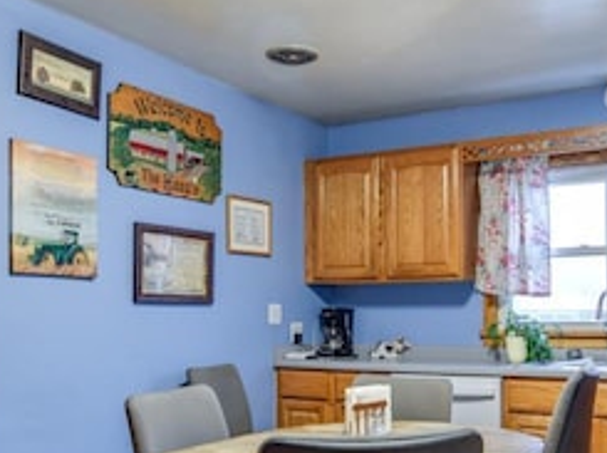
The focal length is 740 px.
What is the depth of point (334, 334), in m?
4.555
